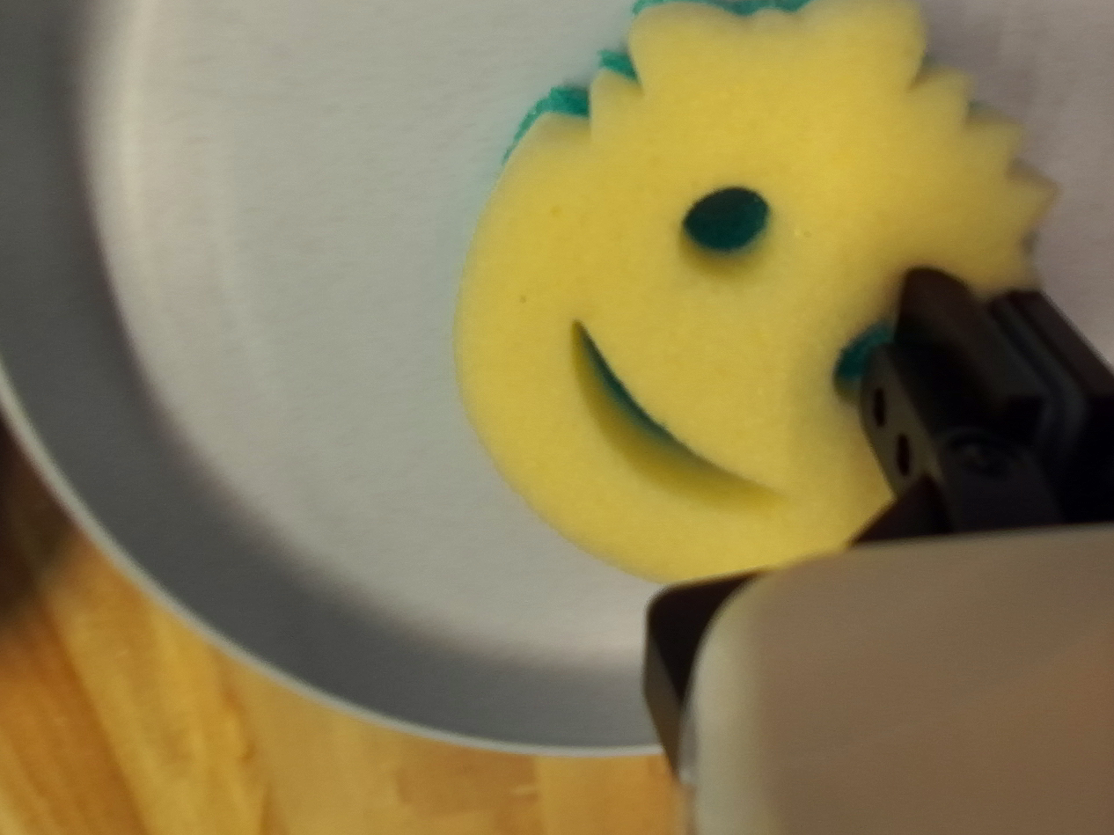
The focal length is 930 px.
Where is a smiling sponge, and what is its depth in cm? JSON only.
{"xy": [772, 163], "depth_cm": 14.3}
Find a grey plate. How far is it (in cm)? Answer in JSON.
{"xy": [244, 61], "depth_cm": 16.4}
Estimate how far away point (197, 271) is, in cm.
18.0
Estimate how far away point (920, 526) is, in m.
0.107
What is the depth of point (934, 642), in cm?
7.0
